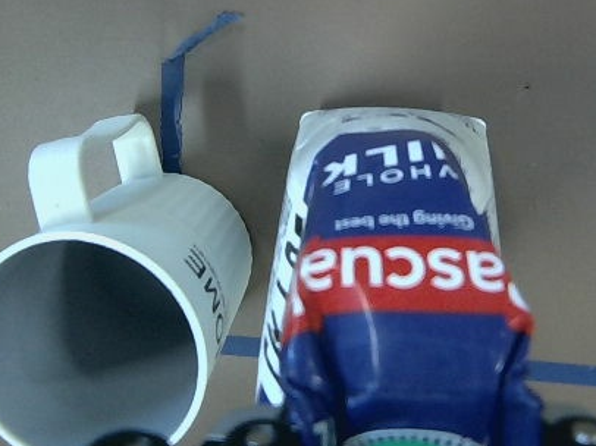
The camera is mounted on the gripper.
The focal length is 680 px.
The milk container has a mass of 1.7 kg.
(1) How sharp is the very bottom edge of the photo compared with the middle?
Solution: The bottom edge is blurrier than the middle.
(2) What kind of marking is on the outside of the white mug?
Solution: Dark printed lettering
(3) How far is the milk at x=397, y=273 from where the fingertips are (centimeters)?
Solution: 3.1 centimeters
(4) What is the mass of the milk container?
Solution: 1.7 kg
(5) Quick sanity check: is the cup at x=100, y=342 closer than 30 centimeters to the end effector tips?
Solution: yep
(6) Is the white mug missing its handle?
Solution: No, the mug has a handle.
